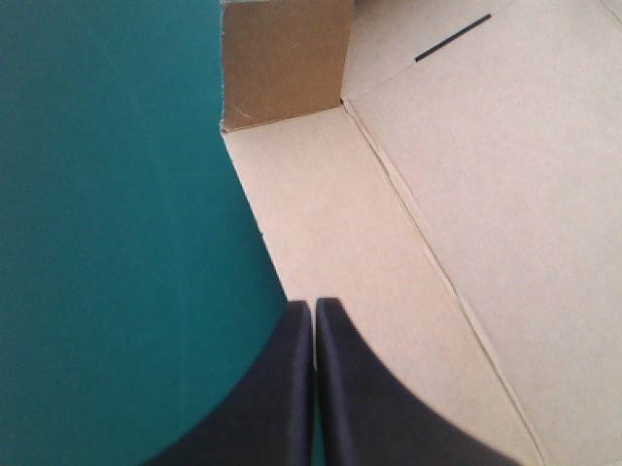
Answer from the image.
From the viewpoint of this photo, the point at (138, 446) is thirty-three centimetres away.
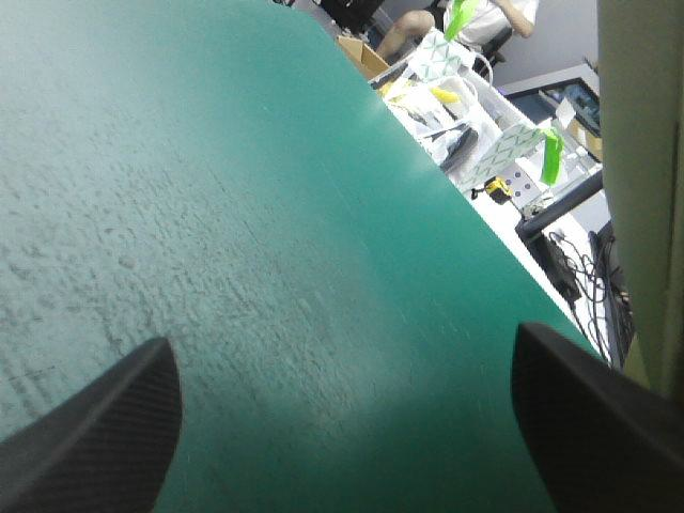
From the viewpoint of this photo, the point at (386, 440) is thirty-four centimetres away.
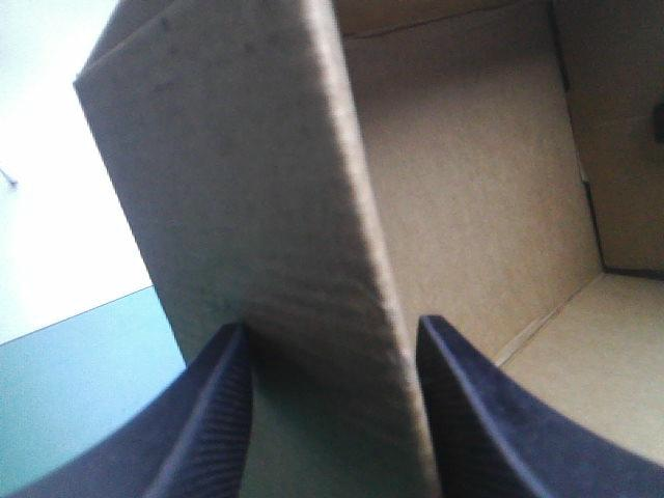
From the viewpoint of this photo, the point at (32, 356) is fifty centimetres away.
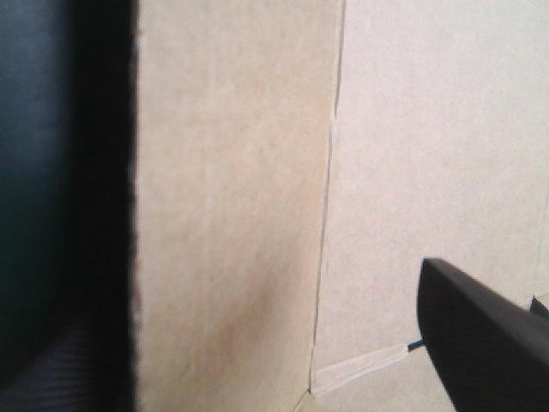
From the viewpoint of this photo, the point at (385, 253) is nineteen centimetres away.
